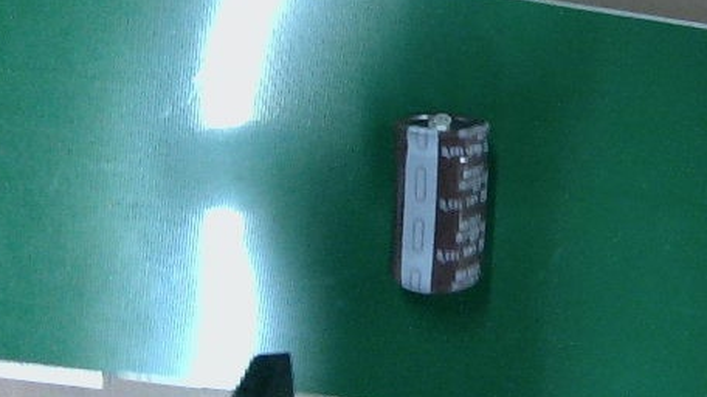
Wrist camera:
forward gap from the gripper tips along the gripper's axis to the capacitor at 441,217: 69 mm
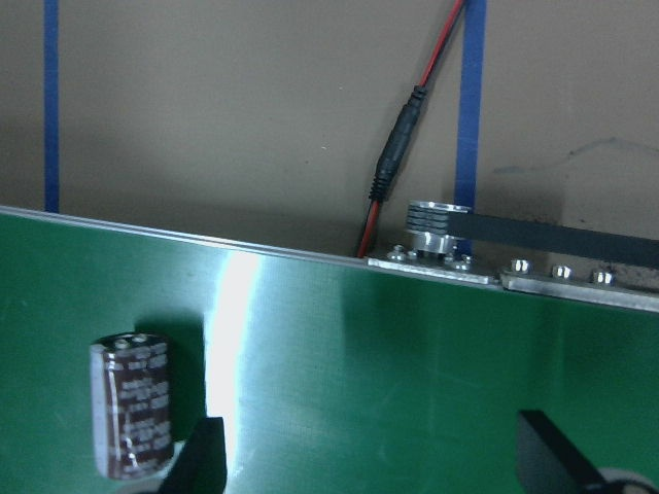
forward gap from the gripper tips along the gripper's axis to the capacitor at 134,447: 32 mm
